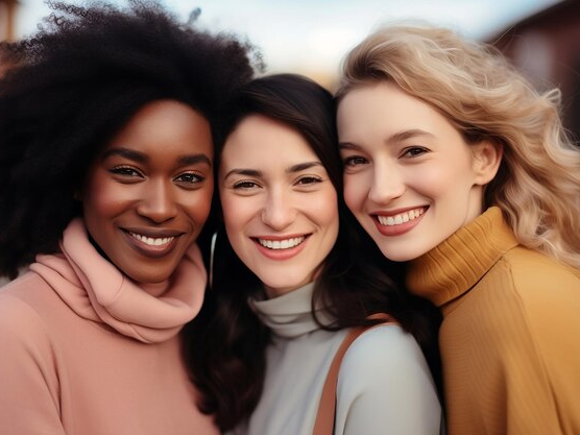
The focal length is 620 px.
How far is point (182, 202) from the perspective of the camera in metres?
2.34

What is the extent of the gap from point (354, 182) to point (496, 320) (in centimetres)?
79

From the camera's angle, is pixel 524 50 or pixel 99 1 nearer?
pixel 99 1

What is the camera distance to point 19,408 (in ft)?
6.09

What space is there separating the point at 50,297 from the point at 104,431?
487mm

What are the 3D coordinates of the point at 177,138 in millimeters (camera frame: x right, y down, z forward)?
(-414, -293, 2288)

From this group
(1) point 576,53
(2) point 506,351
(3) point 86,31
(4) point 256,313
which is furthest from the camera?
(1) point 576,53

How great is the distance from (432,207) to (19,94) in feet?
5.14

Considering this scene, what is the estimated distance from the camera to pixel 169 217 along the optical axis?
230cm

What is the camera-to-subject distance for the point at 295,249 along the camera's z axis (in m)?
2.51

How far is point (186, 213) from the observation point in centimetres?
237

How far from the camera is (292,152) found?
8.06 ft

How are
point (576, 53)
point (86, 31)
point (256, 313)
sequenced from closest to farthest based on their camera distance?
point (86, 31) < point (256, 313) < point (576, 53)

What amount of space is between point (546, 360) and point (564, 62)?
5447mm

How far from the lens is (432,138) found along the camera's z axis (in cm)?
231

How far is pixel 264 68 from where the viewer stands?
2.81m

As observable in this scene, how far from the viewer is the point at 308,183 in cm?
252

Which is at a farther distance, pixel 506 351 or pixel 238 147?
pixel 238 147

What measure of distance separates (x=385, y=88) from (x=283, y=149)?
46 centimetres

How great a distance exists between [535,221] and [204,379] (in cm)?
146

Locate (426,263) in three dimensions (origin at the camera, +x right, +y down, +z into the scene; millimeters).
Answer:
(521, 176, 2386)

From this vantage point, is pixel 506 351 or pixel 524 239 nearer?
pixel 506 351

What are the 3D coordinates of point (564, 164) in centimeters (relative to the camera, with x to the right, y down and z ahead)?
(112, -22, 255)
